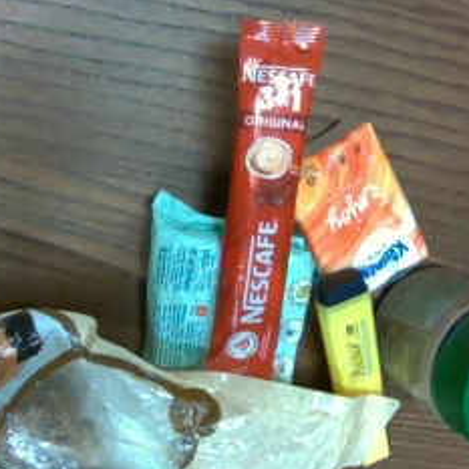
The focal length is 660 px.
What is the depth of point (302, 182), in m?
0.288
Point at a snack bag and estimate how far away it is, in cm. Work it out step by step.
Position in the image: (357, 222)
Opposite edges: (305, 238), (401, 190)
Size in the image = sqrt((401 - 305)^2 + (238 - 190)^2) = 107 px
True size: about 5.0 cm
Depth = focal length * true size / size in the image = 660 * 5.0 / 107 = 30.8 cm
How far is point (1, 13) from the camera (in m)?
0.271
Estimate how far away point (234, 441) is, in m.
0.291
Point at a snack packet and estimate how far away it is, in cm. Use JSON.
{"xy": [107, 461], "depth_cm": 29.4}
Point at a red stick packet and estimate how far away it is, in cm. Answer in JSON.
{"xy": [282, 45], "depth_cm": 25.1}
